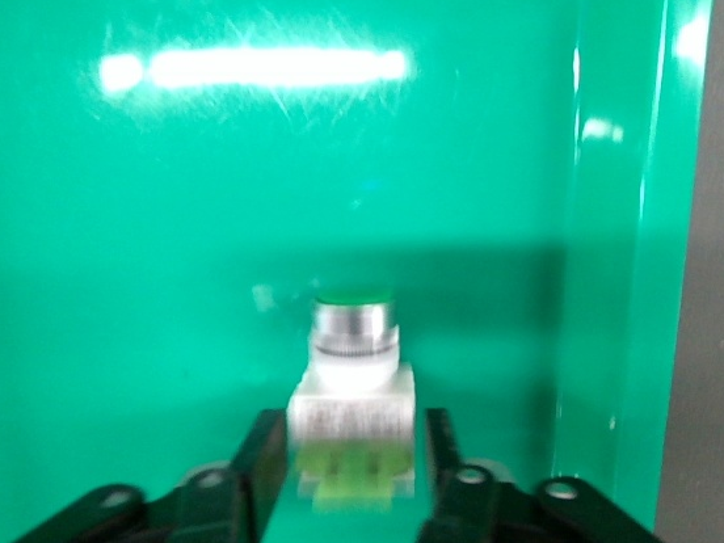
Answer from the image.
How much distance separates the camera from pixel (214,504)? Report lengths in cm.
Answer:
10.9 cm
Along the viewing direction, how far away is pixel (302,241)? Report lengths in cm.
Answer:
17.1 cm
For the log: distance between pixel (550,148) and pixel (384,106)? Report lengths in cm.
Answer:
5.5 cm
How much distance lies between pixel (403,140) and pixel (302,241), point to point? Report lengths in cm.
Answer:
4.7 cm
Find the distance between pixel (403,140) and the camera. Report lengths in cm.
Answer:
16.3 cm
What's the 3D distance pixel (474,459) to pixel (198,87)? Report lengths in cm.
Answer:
15.9 cm
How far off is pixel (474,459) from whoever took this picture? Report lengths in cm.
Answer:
18.4 cm
